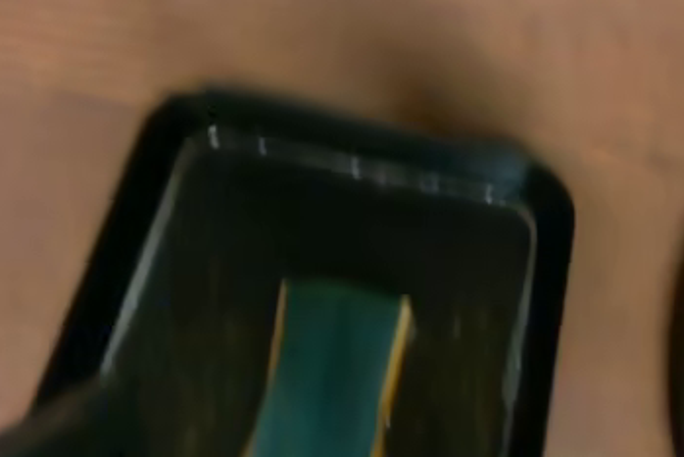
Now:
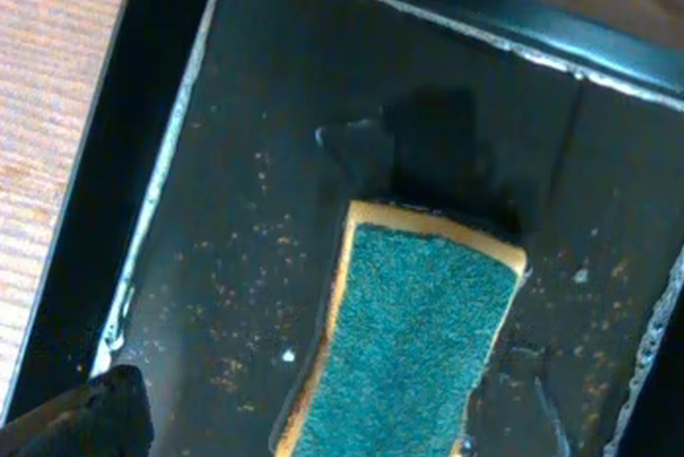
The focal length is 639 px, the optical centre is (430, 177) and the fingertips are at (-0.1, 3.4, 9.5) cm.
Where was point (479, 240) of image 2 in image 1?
[374, 295]
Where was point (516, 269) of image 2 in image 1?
[403, 310]
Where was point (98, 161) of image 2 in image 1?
[95, 278]
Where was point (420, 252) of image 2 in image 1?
[332, 305]
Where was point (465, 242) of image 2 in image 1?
[364, 296]
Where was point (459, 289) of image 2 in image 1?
[363, 327]
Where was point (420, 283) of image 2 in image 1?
[335, 327]
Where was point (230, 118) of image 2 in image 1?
[192, 241]
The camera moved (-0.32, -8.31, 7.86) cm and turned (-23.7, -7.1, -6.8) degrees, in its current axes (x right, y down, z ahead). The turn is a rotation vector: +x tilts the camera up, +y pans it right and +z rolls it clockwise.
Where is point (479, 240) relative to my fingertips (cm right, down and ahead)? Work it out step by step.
Match in image 1: (374, 295)
Lens distortion: small
Without the rotation = (374, 295) rotated by (23.7, 7.1, 6.8) degrees = (456, 24)
Disparity in y = 24 − 240 = -216 px
Pixels from centre = 24 − 177 = -153 px
Depth = (focal length × move down − pixels from centre × move ahead) / disparity = (639 × (-8.31) − (-153) × 7.86) / (-216) = (-5310.09 − (-1202.58)) / (-216) = -4107.51 / (-216) = 19.0 cm
Right of the camera = (x − centre x) × depth / focal length = (479 − 430) × 19.0 / 639 = 1.5 cm
Down from the camera = (y − centre y) × depth / focal length = (240 − 177) × 19.0 / 639 = 1.9 cm
From the fingertips = (right, down, depth) − fingertips = (1.5, 1.9, 19.0) − (-0.1, 3.4, 9.5) = (1.6, -1.5, 9.5) cm
Between the fingers? no
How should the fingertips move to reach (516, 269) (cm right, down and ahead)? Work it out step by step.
Match in image 1: (403, 310)
Lens distortion: small
Without the rotation = (403, 310) rotated by (23.7, 7.1, 6.8) degrees = (484, 43)
Disparity in y = 43 − 269 = -226 px
Pixels from centre = 43 − 177 = -134 px
Depth = (focal length × move down − pixels from centre × move ahead) / disparity = (639 × (-8.31) − (-134) × 7.86) / (-226) = (-5310.09 − (-1053.24)) / (-226) = -4256.85 / (-226) = 18.8 cm
Right of the camera = (x − centre x) × depth / focal length = (516 − 430) × 18.8 / 639 = 2.5 cm
Down from the camera = (y − centre y) × depth / focal length = (269 − 177) × 18.8 / 639 = 2.7 cm
From the fingertips = (right, down, depth) − fingertips = (2.5, 2.7, 18.8) − (-0.1, 3.4, 9.5) = (2.6, -0.7, 9.3) cm
Between the fingers? no
